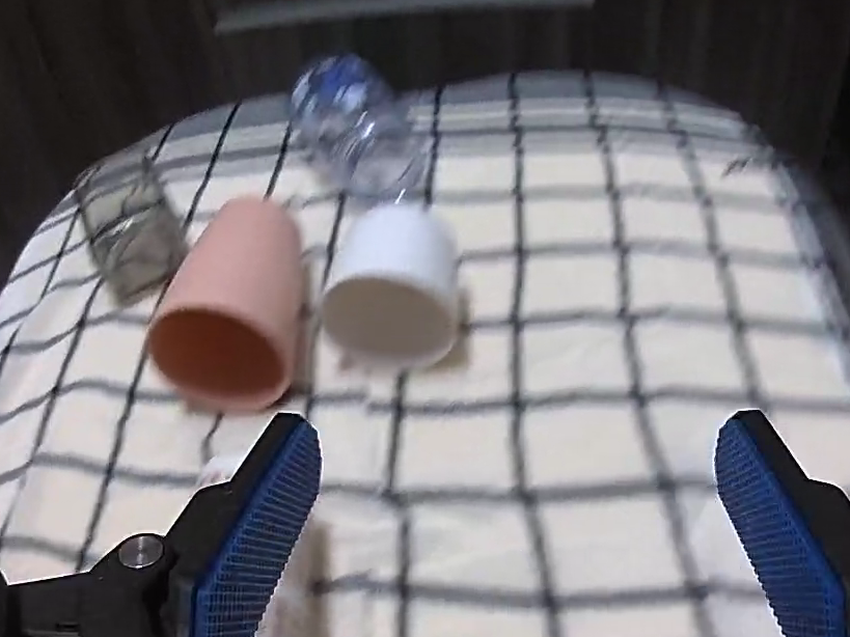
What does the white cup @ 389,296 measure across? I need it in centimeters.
6.1 centimeters

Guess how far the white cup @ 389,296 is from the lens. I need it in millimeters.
284 millimeters

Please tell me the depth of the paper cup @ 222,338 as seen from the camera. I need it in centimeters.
30.6 centimeters

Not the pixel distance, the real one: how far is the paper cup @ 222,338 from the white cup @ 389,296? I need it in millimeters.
101 millimeters

